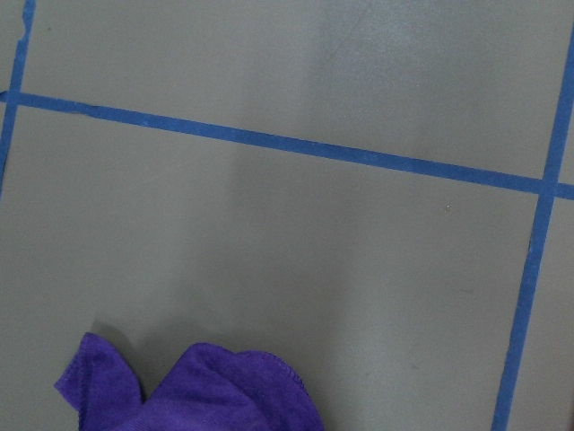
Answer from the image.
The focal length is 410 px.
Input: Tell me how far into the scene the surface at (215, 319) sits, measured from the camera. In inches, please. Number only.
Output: 12.1
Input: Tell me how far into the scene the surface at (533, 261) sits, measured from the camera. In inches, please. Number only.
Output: 11.0
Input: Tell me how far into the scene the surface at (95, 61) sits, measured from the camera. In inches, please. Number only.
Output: 12.5
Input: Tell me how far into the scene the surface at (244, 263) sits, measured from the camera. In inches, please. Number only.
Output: 12.0
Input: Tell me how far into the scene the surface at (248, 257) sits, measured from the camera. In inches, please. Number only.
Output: 11.9
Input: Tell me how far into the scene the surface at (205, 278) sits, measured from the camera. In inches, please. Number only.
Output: 12.1
